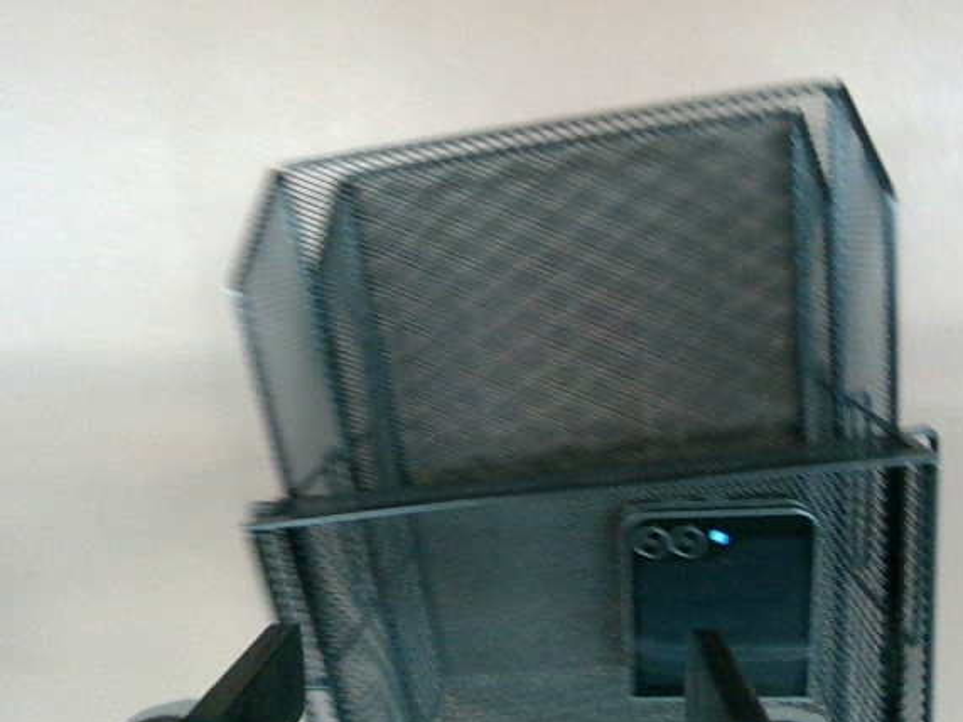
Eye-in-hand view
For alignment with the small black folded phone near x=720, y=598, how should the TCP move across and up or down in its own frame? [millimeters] 80 mm to the right, then 24 mm down
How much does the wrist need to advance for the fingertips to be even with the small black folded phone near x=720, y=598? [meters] about 0.084 m
